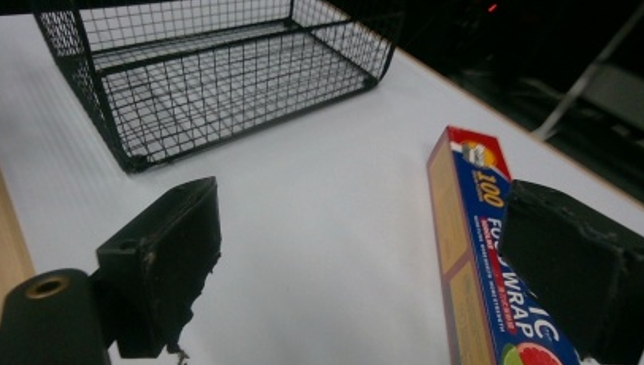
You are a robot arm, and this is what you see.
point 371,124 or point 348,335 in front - Point 348,335
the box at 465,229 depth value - 25.2cm
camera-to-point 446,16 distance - 188.9cm
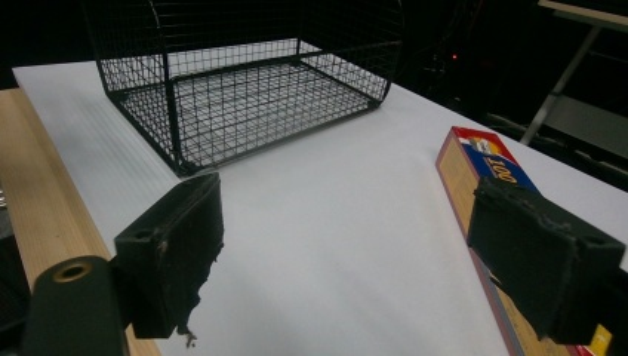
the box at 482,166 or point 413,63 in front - The box at 482,166
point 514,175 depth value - 29.5cm
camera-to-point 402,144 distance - 41.9cm
